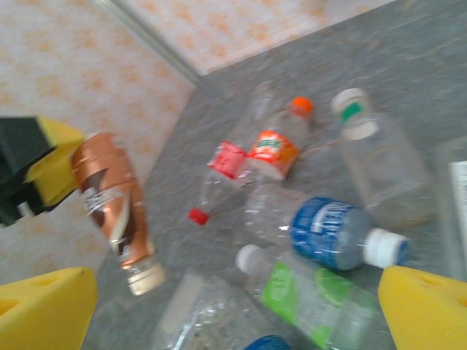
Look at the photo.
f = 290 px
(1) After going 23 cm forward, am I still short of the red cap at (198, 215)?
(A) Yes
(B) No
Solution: A
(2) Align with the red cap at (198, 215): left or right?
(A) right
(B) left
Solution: B
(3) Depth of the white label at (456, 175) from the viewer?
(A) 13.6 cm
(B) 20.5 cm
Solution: B
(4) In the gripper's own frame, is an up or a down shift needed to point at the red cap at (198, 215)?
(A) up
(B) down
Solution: B
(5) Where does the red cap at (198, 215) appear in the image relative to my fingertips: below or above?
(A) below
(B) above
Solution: B
